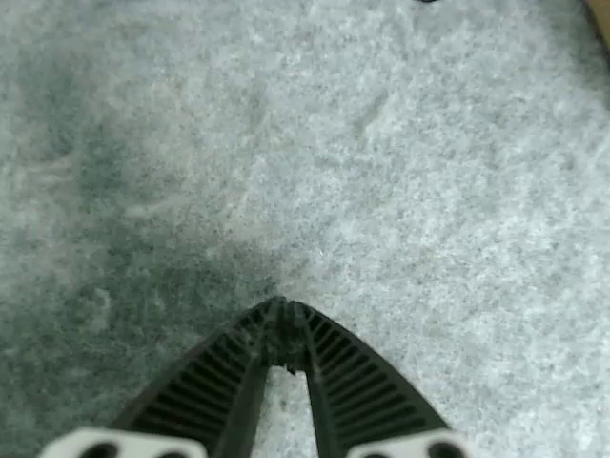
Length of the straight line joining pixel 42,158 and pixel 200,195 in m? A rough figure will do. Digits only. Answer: 0.05
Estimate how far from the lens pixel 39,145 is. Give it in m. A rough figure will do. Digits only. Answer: 0.14
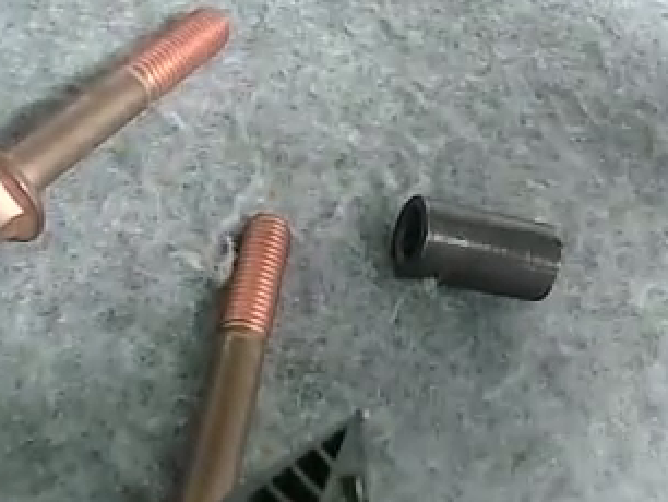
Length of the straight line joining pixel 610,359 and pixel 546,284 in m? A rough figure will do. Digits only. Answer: 0.03
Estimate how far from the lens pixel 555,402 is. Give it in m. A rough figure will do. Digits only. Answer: 0.21
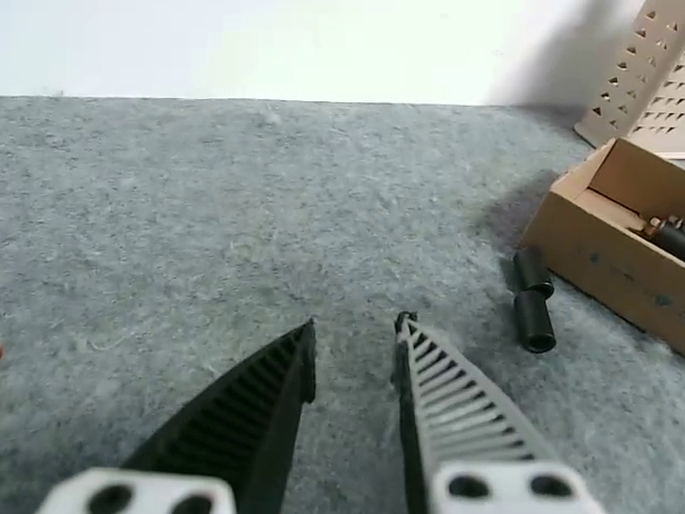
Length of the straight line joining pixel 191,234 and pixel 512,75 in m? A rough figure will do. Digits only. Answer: 0.40
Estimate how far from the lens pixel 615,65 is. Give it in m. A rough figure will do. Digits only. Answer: 0.49
